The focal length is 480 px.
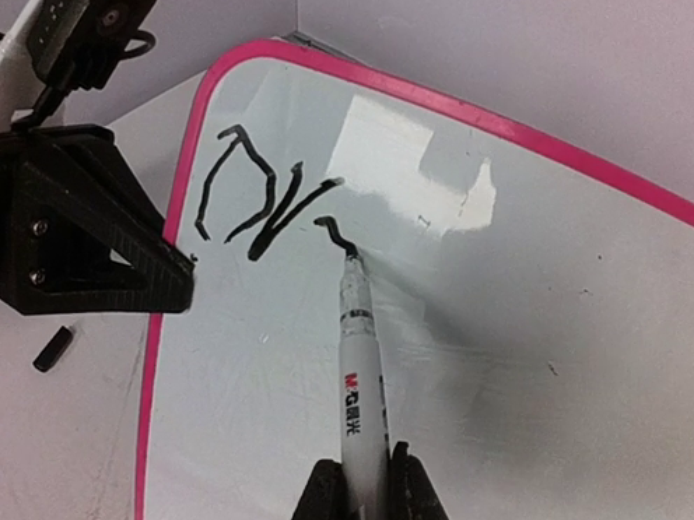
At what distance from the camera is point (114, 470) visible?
0.292 meters

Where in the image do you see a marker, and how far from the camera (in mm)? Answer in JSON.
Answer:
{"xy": [357, 376], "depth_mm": 102}

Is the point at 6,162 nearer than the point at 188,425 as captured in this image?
Yes

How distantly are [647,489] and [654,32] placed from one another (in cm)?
37.3

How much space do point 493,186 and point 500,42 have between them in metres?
0.407

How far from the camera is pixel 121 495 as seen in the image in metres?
0.283

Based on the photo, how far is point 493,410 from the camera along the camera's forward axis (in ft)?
0.467

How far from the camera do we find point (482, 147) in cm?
12.6

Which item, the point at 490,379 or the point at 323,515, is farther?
the point at 490,379

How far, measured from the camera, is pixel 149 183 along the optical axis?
0.449m

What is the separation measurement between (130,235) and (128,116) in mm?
431

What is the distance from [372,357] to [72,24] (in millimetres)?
149

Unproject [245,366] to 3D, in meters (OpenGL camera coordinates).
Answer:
(-0.038, -0.040, -0.175)

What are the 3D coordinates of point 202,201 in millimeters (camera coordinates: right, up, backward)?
(-50, 20, -161)

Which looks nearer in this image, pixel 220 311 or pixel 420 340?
pixel 420 340

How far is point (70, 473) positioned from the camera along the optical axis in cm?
28.7

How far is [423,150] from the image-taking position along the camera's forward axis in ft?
0.433

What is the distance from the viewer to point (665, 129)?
370mm
